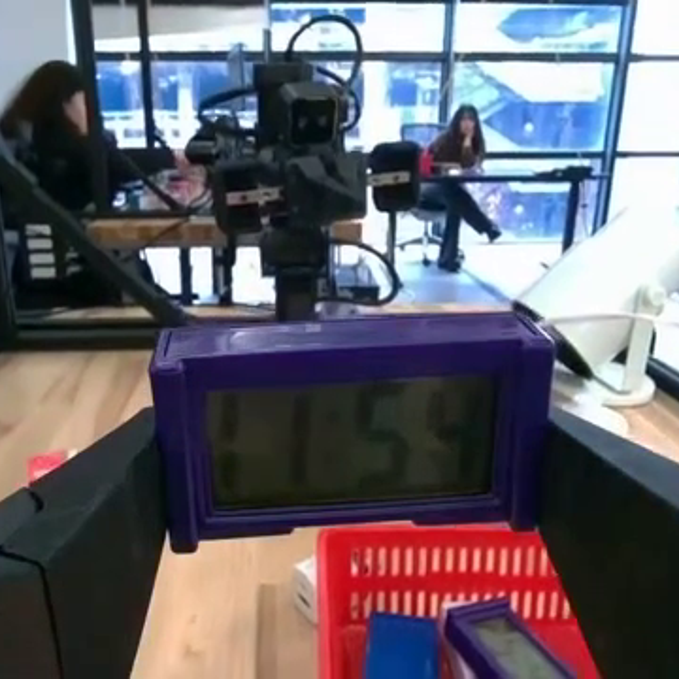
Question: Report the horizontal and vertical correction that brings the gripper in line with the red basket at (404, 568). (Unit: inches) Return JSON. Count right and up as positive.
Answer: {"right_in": 1.6, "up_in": -6.6}

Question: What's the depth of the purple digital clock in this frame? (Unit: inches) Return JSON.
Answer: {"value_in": 3.9}

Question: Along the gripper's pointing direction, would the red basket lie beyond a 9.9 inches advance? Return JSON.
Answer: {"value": false}

